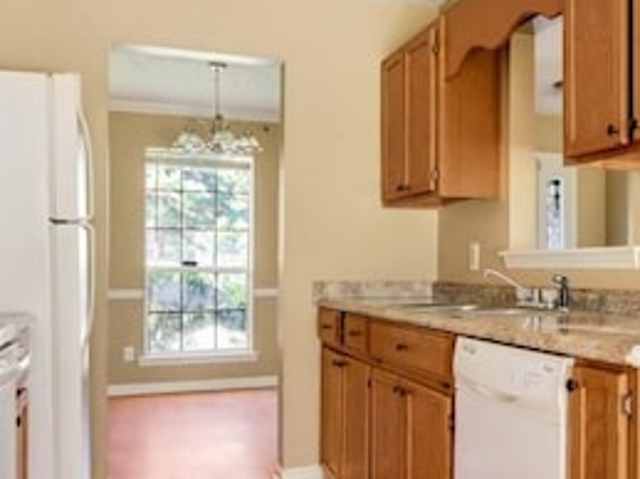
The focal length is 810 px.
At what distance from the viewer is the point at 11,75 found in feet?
9.61

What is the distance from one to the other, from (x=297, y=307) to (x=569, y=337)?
2469 millimetres

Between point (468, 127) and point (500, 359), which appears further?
point (468, 127)

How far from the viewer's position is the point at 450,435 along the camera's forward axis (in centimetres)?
226

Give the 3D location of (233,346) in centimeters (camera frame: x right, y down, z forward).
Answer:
(-75, 99, 758)

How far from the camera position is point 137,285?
289 inches

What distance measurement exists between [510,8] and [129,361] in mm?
5272

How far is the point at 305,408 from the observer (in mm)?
4054

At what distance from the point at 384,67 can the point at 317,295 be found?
1.17 m

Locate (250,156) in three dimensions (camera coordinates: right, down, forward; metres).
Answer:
(-0.57, -0.72, 7.65)

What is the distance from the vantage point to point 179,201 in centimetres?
758

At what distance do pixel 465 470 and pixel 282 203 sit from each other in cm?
223

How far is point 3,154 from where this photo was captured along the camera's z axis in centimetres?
289

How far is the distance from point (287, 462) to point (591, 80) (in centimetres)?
257

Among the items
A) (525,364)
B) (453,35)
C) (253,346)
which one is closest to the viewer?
(525,364)

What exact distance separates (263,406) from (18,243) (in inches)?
156

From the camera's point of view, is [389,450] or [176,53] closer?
[389,450]

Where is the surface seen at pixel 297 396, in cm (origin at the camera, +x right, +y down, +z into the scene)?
(-10, 78, 405)

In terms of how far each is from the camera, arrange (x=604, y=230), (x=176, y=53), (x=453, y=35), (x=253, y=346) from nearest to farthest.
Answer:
1. (x=604, y=230)
2. (x=453, y=35)
3. (x=176, y=53)
4. (x=253, y=346)

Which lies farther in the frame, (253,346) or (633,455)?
(253,346)

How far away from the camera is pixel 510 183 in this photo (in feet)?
11.1

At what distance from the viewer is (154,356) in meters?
7.36

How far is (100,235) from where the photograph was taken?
13.3ft
